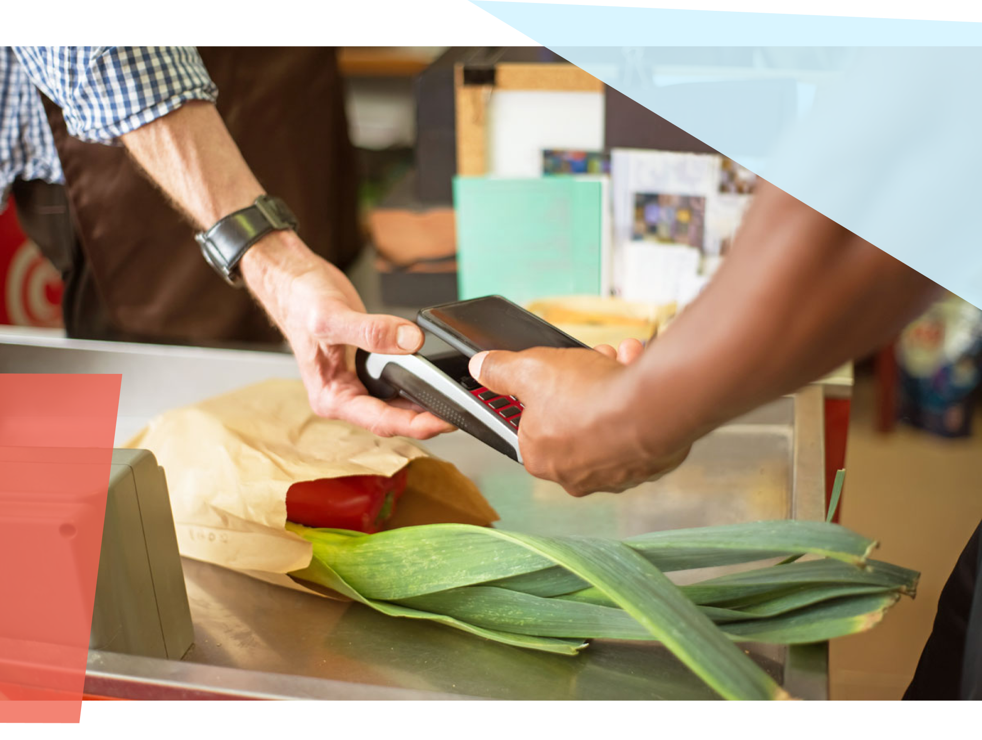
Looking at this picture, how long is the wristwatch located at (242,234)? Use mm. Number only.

78

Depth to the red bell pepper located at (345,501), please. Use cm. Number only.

97.7

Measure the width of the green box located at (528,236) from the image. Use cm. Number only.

14.4

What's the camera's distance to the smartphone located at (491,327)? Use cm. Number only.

95.7

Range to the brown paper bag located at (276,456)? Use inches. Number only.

39.3

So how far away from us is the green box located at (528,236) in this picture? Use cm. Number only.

141.5

